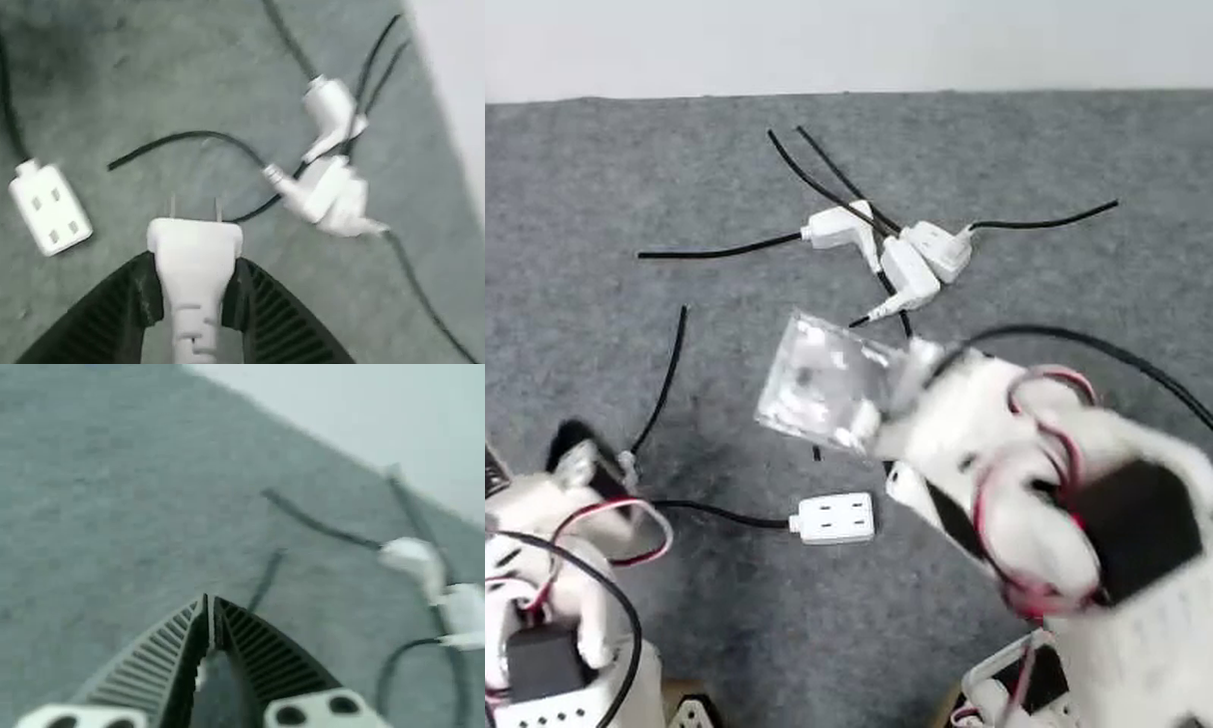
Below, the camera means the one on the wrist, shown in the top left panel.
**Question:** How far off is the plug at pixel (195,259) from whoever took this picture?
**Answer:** Roughly 5.0 in from the viewpoint.

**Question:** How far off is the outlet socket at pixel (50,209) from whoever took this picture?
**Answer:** Roughly 11.0 in from the viewpoint.

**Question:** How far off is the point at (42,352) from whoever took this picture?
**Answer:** Roughly 3.5 in from the viewpoint.

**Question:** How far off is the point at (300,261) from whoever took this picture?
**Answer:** Roughly 15.2 in from the viewpoint.

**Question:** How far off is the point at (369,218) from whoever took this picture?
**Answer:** Roughly 16.8 in from the viewpoint.

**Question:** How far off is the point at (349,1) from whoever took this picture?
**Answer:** Roughly 17.7 in from the viewpoint.

